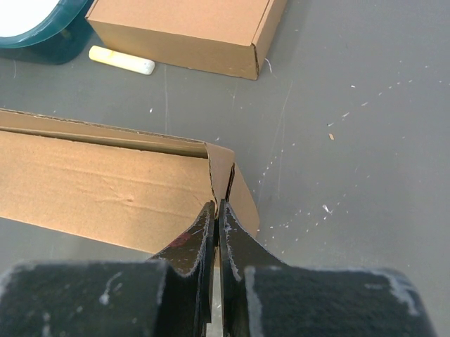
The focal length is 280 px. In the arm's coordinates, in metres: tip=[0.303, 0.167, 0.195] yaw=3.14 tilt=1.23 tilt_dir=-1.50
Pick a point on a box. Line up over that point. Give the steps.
Box: pixel (124, 187)
Spot straight below the gripper: (251, 241)
Error right in the image ≈ -0.069 m
Error up in the image ≈ 0.021 m
Image right, in the arm's axes = (cos(yaw), sin(yaw)) = (cos(3.14), sin(3.14)) = (-1.000, 0.002)
Image up, in the arm's axes = (-sin(yaw), cos(yaw)) = (-0.002, -1.000)
Move = error right × image right + error up × image up = -0.069 × (-1.000, 0.002) + 0.021 × (-0.002, -1.000) = (0.069, -0.021) m
New position = tip + move = (0.303, 0.167) + (0.069, -0.021) = (0.372, 0.146) m
Length of the move = √(0.069² + (-0.021)²) = 0.072 m
Already lined up (within 0.02 m)? 0.072 ≥ 0.02, so no
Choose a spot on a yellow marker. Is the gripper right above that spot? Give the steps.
Yellow marker: pixel (143, 66)
Spot straight below the gripper: (251, 241)
Error right in the image ≈ -0.153 m
Error up in the image ≈ 0.257 m
Image right, in the arm's axes = (cos(yaw), sin(yaw)) = (cos(3.14), sin(3.14)) = (-1.000, 0.002)
Image up, in the arm's axes = (-sin(yaw), cos(yaw)) = (-0.002, -1.000)
Move = error right × image right + error up × image up = -0.153 × (-1.000, 0.002) + 0.257 × (-0.002, -1.000) = (0.152, -0.257) m
New position = tip + move = (0.303, 0.167) + (0.152, -0.257) = (0.455, -0.090) m
Length of the move = √(0.152² + (-0.257)²) = 0.299 m
Lined up (within 0.02 m)? 0.299 ≥ 0.02, so no
